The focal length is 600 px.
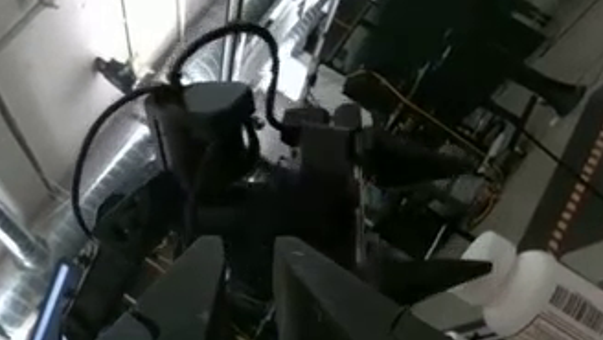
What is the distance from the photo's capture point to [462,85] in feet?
14.256

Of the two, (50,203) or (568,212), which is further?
(50,203)

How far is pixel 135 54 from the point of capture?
4.414 meters

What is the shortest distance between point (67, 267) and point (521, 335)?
0.955 metres

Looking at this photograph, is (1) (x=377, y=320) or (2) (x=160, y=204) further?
(2) (x=160, y=204)

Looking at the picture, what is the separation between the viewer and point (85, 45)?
3.802 meters

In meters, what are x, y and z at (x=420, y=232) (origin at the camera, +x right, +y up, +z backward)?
(0.863, -0.470, -4.722)

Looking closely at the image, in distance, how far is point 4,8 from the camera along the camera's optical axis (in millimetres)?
2948

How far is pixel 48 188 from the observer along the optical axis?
14.181 ft

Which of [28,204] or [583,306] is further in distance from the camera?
[28,204]

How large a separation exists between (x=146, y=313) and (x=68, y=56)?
3991mm

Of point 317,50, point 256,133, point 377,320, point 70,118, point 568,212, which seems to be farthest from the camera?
point 317,50

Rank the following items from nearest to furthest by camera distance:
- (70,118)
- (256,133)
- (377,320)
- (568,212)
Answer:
(377,320) → (256,133) → (568,212) → (70,118)

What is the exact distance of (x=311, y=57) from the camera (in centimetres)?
521.2

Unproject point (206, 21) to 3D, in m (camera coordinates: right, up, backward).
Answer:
(-0.799, 1.244, -4.894)

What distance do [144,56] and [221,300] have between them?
4741 millimetres

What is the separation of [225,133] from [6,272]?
4.318m

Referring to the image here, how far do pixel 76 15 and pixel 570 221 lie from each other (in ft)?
9.875

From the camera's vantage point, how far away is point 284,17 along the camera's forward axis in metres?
5.189

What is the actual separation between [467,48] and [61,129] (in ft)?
9.484

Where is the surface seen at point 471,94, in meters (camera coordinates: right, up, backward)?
(1.143, 0.523, -4.356)

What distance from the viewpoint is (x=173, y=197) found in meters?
0.427

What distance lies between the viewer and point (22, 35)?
3167 mm
